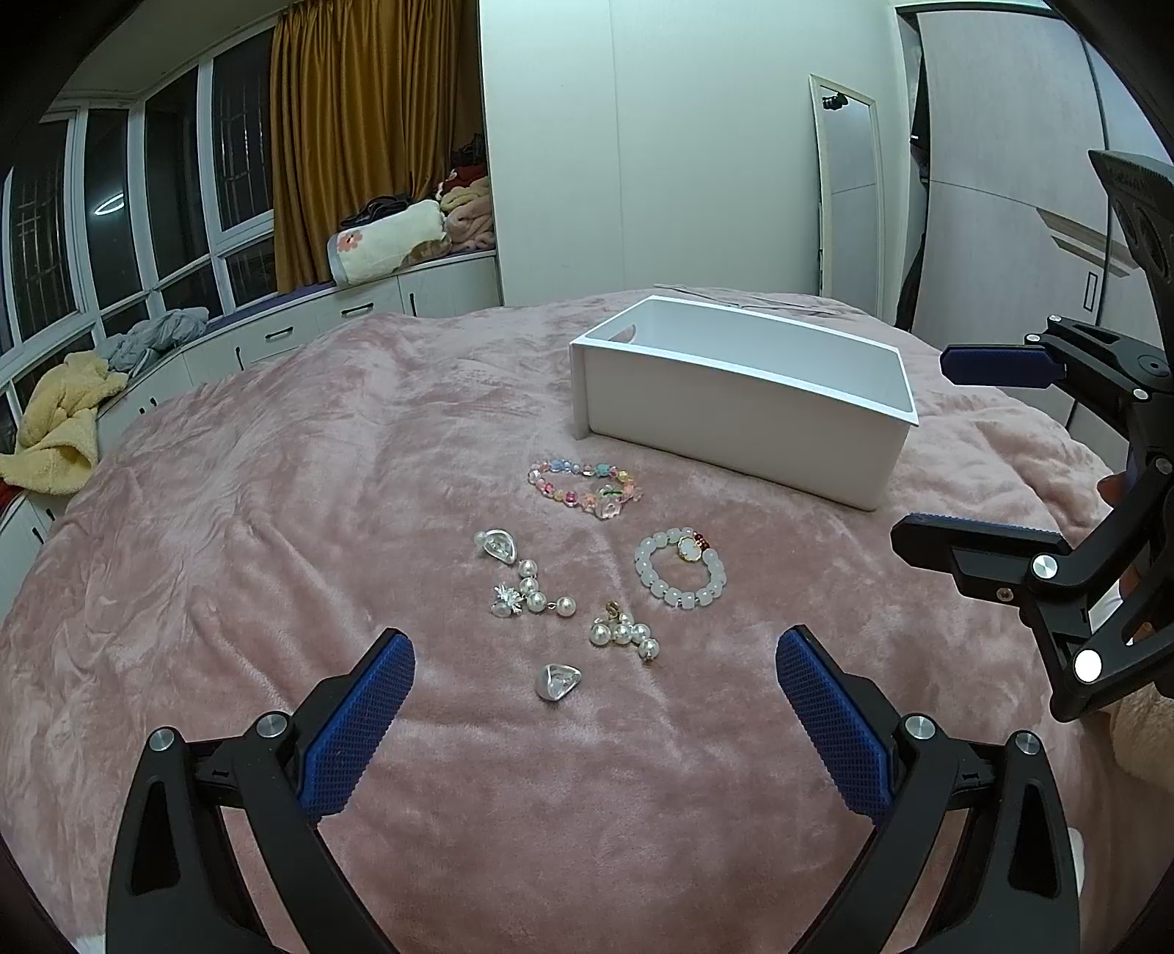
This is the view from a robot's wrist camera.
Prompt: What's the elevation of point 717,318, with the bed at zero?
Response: It's 8.8 centimeters up.

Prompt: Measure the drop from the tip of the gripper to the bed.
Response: The drop is 9.9 centimeters.

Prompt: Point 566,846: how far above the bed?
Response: It's 0.0 centimeters up.

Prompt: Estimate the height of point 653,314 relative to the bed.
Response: Its height is 7.7 centimeters.

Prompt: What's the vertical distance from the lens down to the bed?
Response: It's 20.8 centimeters up.

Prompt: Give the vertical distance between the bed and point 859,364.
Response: Its height is 8.4 centimeters.

